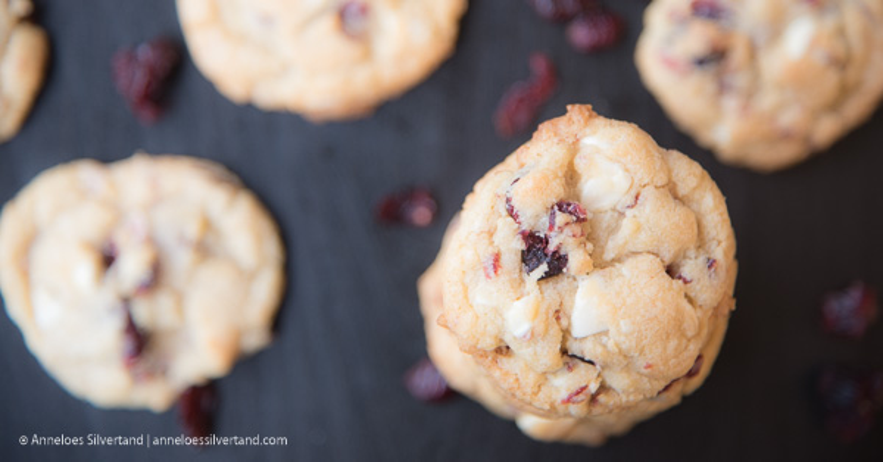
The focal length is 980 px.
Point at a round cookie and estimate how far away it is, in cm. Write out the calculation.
Pixel: (582, 283)
Endpoints: (496, 412), (670, 150)
Apparent size = √((670 - 496)² + (412 - 150)²) = 315 px
Actual size ≈ 6.4 cm
Distance = focal length × actual size / apparent size = 980 × 6.4 / 315 = 19.9 cm
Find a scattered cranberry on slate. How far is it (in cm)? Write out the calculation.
Pixel: (526, 97)
Endpoints: (501, 136), (551, 59)
Apparent size = √((551 - 501)² + (136 - 59)²) = 92 px
Actual size ≈ 2.4 cm
Distance = focal length × actual size / apparent size = 980 × 2.4 / 92 = 25.6 cm
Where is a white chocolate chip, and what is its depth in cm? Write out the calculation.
Pixel: (602, 180)
Endpoints: (595, 139), (607, 209)
Apparent size = √((607 - 595)² + (209 - 139)²) = 71 px
Actual size ≈ 1.5 cm
Distance = focal length × actual size / apparent size = 980 × 1.5 / 71 = 20.7 cm
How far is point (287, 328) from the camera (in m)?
0.26
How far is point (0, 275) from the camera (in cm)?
25.8
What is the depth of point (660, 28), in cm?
25.5
